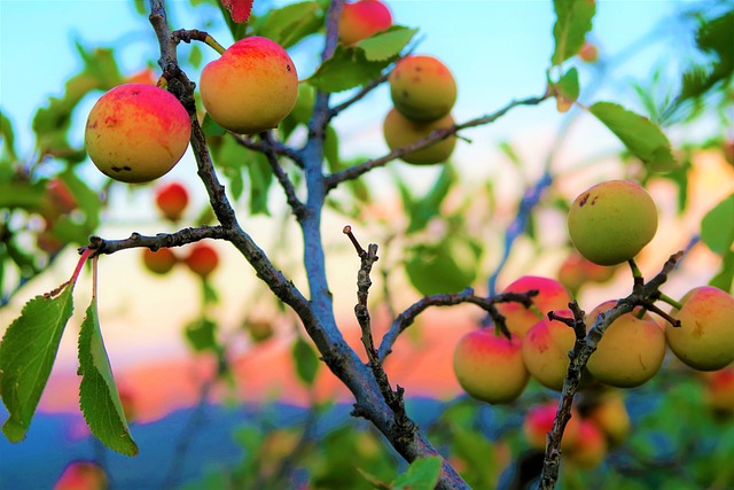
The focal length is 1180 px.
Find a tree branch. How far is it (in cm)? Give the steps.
Position in the image: (427, 141)
Edges: (326, 183), (546, 93)
Size in the image = sqrt((546 - 326)^2 + (183 - 93)^2) = 238 px
Real size ≈ 10.1 cm
Depth = focal length * real size / size in the image = 1180 * 10.1 / 238 = 50.1 cm
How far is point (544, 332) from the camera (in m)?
0.434
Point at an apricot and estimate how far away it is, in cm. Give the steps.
Position in the image: (137, 132)
Edges: (86, 148), (188, 116)
Size in the image = sqrt((188 - 86)^2 + (148 - 116)^2) = 107 px
Real size ≈ 3.3 cm
Depth = focal length * real size / size in the image = 1180 * 3.3 / 107 = 36.4 cm
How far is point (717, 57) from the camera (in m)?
0.486
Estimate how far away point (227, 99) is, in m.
0.380
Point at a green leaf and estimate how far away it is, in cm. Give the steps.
Position in the image: (101, 389)
Edges: (92, 298), (117, 451)
Size in the image = sqrt((117 - 92)^2 + (451 - 298)^2) = 155 px
Real size ≈ 4.9 cm
Depth = focal length * real size / size in the image = 1180 * 4.9 / 155 = 37.3 cm
